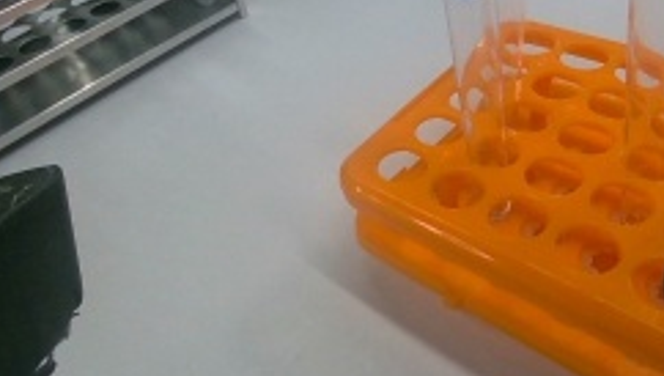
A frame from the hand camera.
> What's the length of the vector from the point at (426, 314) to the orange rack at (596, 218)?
7.2 centimeters
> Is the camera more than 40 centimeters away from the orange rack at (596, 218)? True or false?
False
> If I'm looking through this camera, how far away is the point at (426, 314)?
22.1 centimeters
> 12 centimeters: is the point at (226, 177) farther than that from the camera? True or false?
True
